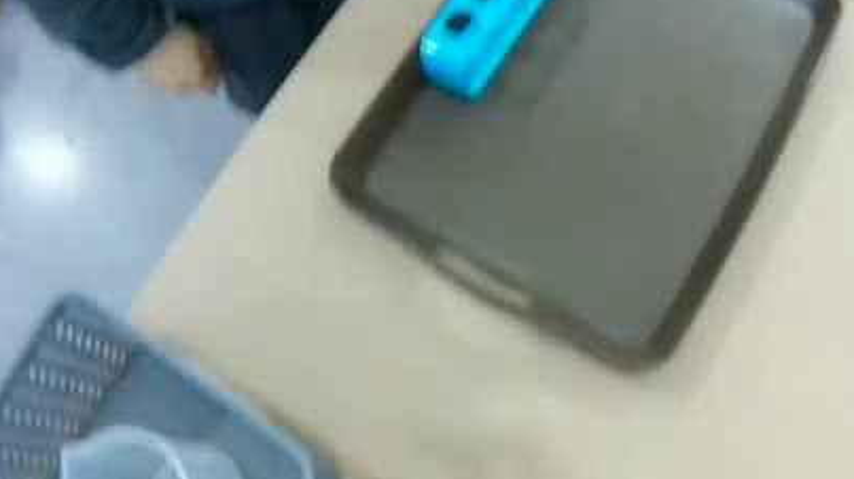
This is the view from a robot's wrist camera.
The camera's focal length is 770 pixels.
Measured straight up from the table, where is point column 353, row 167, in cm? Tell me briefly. Measured up from the table, point column 353, row 167 is at 1.7 cm.
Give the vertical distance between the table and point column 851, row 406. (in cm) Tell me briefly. Relative to the table, the height of point column 851, row 406 is 0.0 cm.
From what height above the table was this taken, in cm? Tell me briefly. The lens's height over the table is 54.8 cm.
